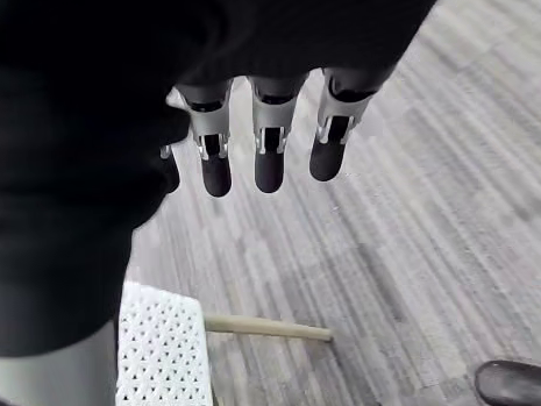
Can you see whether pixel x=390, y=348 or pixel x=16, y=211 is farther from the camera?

Pixel x=390, y=348 sits farther back.

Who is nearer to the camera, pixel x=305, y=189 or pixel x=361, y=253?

Pixel x=361, y=253.

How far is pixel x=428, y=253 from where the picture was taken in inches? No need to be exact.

25 inches, roughly.

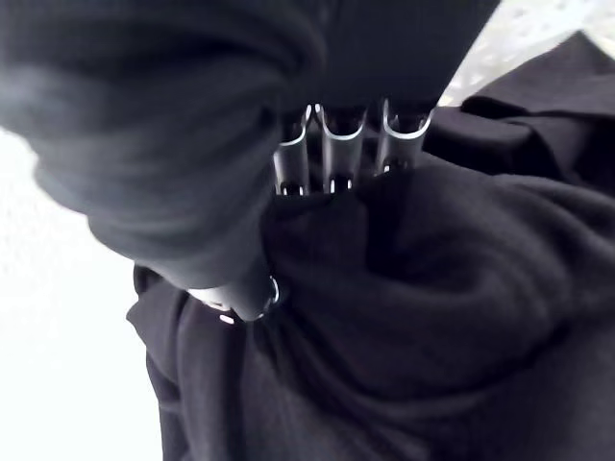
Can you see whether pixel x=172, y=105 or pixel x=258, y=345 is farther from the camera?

Pixel x=258, y=345 sits farther back.

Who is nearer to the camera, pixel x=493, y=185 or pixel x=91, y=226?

Pixel x=91, y=226.

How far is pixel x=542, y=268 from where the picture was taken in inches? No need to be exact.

5 inches, roughly.

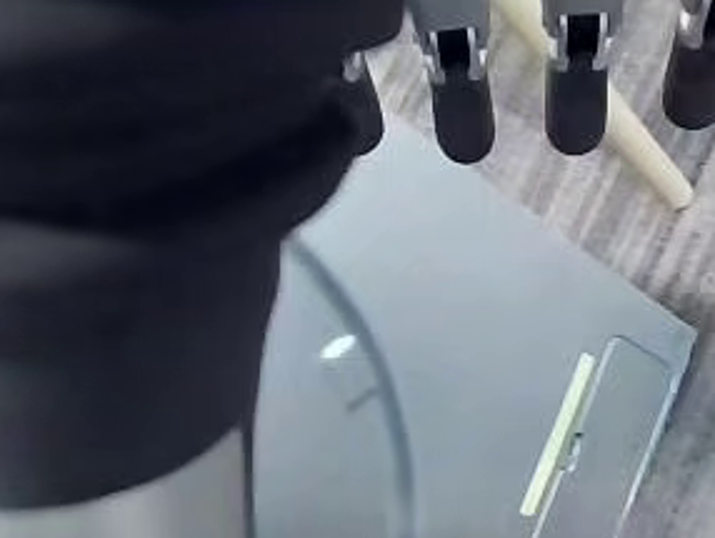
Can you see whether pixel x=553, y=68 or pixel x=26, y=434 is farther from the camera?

Pixel x=553, y=68 sits farther back.

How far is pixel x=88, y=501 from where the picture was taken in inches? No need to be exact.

3 inches, roughly.

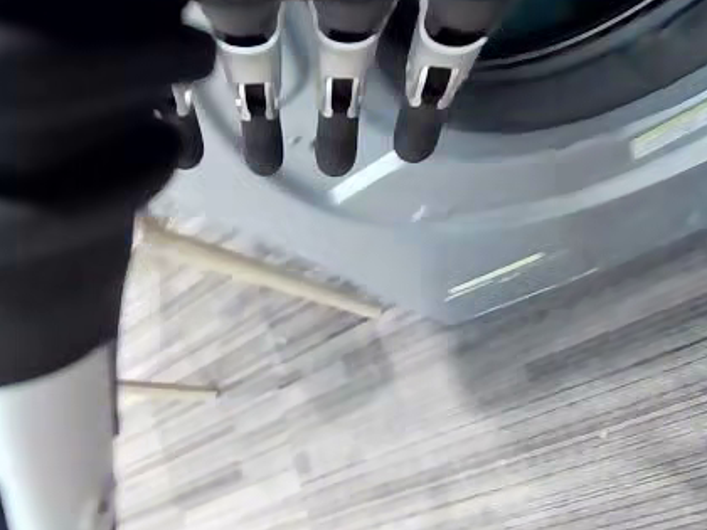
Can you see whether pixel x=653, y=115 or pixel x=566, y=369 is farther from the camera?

Pixel x=566, y=369 sits farther back.

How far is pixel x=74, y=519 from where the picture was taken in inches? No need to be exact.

3 inches, roughly.

